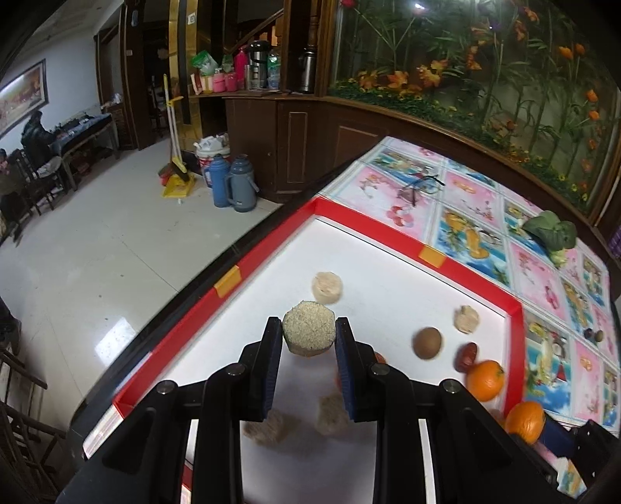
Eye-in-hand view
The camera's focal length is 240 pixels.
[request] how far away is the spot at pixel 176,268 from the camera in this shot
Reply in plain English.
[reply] I'd estimate 116.3 cm.
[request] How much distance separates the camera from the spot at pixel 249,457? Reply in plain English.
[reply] I'd say 10.6 cm.
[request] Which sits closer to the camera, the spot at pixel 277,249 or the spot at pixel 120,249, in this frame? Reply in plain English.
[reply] The spot at pixel 277,249 is closer.
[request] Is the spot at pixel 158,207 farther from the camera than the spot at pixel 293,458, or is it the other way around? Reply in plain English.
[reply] I'd go with the spot at pixel 158,207.
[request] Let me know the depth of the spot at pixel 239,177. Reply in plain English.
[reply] The spot at pixel 239,177 sits about 134.0 cm away.
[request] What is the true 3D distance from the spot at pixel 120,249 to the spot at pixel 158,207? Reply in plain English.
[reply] Somewhere around 46.0 cm.
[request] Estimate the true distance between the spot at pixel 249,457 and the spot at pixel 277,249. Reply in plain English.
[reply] Approximately 16.9 cm.
